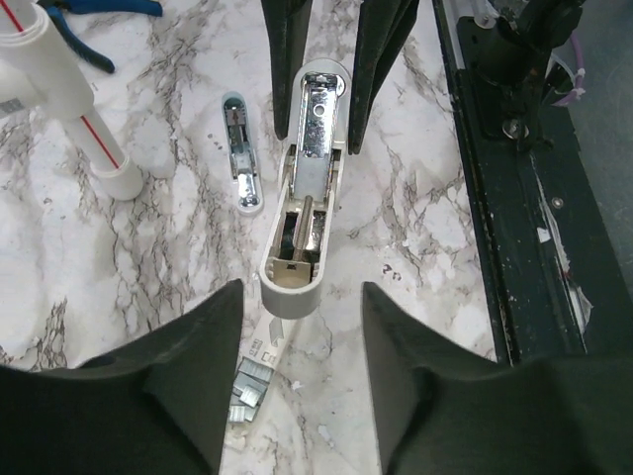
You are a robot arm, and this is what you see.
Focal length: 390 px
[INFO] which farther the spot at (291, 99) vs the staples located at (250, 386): The staples located at (250, 386)
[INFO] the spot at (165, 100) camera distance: 42.6 centimetres
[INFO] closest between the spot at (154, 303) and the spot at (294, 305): The spot at (294, 305)
